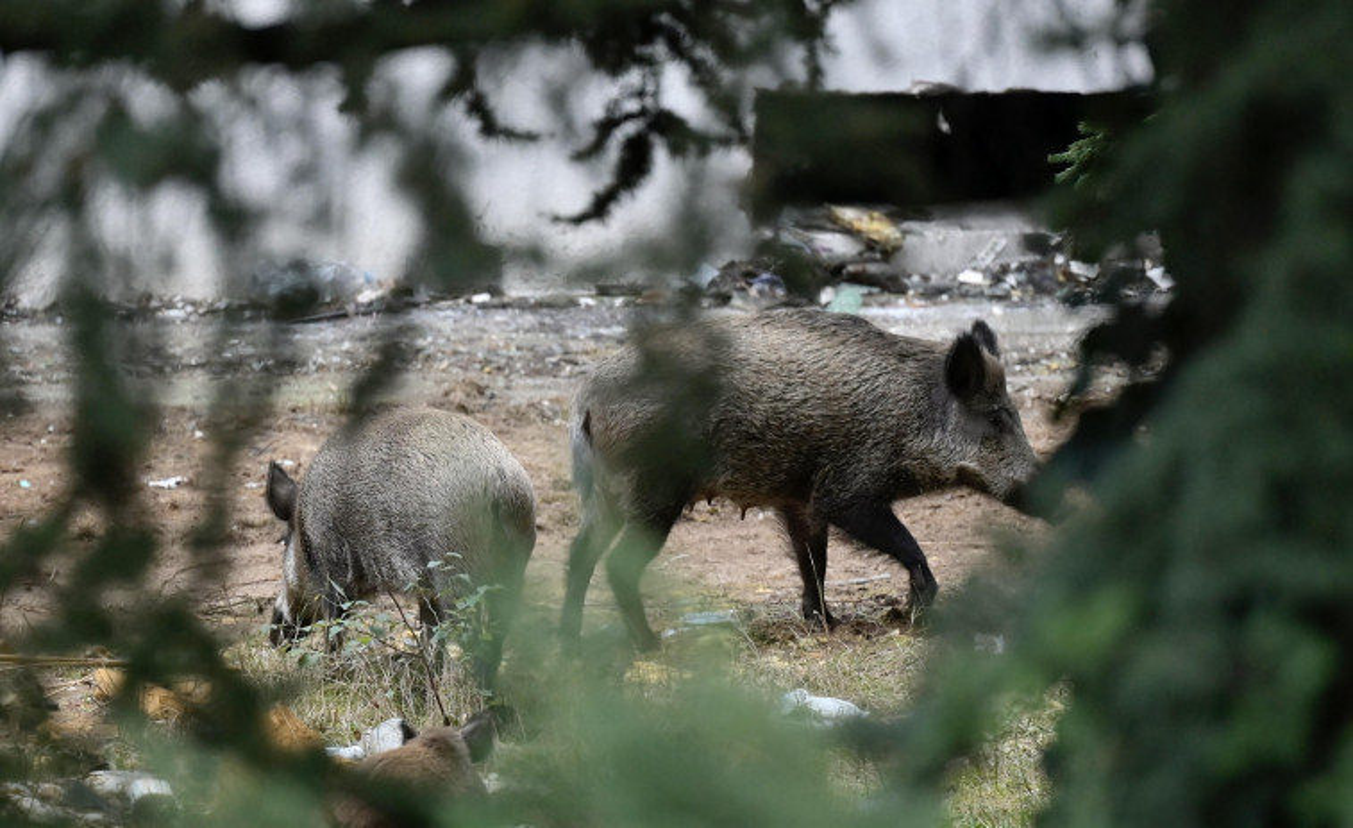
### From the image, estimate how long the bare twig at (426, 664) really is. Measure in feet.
About 1.0 ft

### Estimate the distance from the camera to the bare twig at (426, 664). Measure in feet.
About 16.2 ft

